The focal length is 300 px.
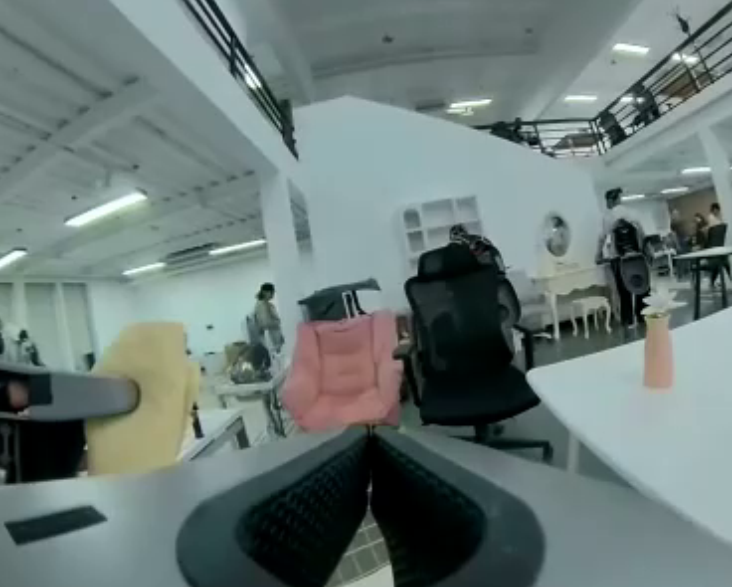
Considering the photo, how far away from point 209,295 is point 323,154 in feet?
12.49

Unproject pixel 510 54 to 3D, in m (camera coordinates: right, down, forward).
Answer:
(3.464, -5.693, 5.541)

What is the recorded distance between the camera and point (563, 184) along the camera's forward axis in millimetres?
3582

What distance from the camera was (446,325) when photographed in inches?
62.74

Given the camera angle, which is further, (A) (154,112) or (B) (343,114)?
(B) (343,114)

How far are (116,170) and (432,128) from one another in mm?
3727

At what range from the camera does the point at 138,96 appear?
1.40 m

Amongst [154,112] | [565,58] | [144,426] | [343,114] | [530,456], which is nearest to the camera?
[144,426]

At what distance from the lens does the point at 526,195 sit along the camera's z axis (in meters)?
3.55

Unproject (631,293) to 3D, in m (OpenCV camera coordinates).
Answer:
(3.033, 0.041, 2.768)

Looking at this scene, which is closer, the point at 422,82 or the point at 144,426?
the point at 144,426

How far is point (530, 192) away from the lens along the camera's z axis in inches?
139.78

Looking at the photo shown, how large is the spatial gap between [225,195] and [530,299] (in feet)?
13.00

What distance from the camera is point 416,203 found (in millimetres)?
3474

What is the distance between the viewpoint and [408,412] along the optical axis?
2145mm

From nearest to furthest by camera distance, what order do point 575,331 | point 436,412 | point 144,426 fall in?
point 144,426, point 436,412, point 575,331

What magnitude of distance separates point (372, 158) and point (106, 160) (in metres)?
2.94

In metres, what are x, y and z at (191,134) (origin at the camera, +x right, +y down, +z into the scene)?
(-1.554, -1.392, 2.244)

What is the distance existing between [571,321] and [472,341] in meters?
2.83

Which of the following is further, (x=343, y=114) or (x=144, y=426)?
(x=343, y=114)

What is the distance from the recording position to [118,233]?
11.422 ft

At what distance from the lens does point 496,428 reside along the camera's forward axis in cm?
164.0

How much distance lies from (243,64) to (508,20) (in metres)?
5.83
